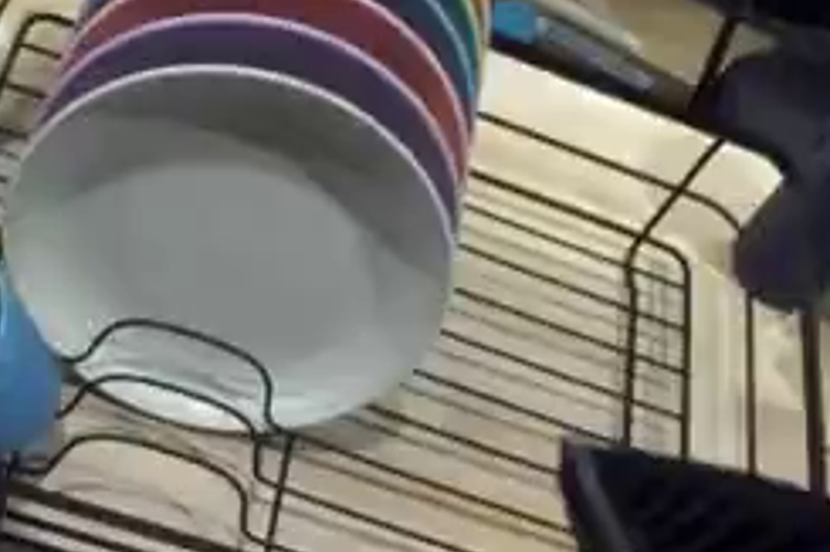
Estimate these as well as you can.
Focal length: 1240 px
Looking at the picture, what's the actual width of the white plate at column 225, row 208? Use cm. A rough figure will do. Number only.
17
